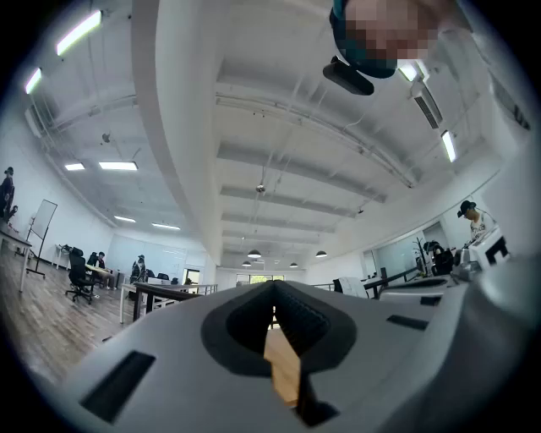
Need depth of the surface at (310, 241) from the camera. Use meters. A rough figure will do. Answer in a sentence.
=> Along the camera's viewing axis, the surface at (310, 241) is 6.4 metres out.
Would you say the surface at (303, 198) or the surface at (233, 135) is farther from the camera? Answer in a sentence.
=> Of the surface at (303, 198) and the surface at (233, 135), the one farther from the camera is the surface at (303, 198).
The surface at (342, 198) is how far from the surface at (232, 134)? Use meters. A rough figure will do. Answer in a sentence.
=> The distance from the surface at (232, 134) to the surface at (342, 198) is 3.7 metres.
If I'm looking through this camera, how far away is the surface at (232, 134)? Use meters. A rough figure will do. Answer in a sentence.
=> The image puts the surface at (232, 134) at a depth of 2.2 metres.
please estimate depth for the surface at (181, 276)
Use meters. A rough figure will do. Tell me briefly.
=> The surface at (181, 276) sits 4.2 metres from the camera.
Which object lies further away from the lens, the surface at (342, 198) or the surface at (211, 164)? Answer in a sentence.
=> Depth comparison of the surface at (342, 198) and the surface at (211, 164): the farther is the surface at (342, 198).
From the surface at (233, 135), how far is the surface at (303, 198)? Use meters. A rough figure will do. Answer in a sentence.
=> The estimated distance from the surface at (303, 198) to the surface at (233, 135) is 2.8 metres.
